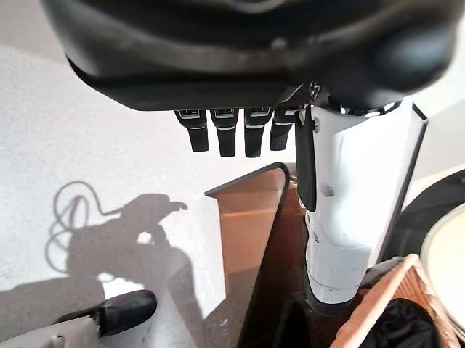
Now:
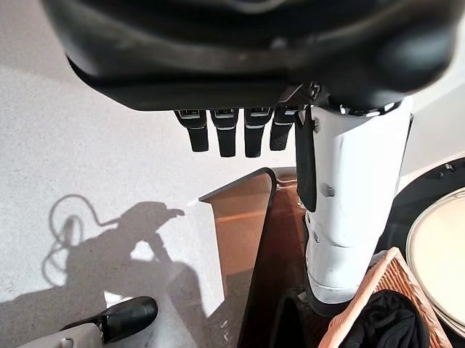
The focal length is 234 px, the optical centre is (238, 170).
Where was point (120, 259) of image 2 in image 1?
[122, 250]
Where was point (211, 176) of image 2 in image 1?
[217, 171]
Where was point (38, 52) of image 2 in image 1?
[49, 36]
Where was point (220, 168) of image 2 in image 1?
[226, 164]
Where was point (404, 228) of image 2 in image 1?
[419, 234]
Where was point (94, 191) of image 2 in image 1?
[99, 179]
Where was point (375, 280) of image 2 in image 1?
[391, 289]
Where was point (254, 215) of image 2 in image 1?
[262, 213]
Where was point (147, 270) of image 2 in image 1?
[148, 263]
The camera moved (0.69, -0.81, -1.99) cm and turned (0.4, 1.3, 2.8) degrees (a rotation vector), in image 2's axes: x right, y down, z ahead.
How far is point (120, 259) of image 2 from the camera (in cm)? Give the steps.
Same point in image 1: (122, 250)
Lens distortion: small
Without the rotation = (122, 250) rotated by (-0.4, -1.3, -2.8) degrees = (119, 259)
Shift in x = 119 - 120 = -1 px, too small to triangulate
Depth ≈ 51.2 cm
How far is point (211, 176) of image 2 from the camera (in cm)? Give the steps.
Same point in image 1: (217, 171)
Lens distortion: small
Without the rotation = (217, 171) rotated by (-0.4, -1.3, -2.8) degrees = (212, 174)
Shift in y = 174 - 176 = -2 px, too small to triangulate
Depth ≈ 69.1 cm
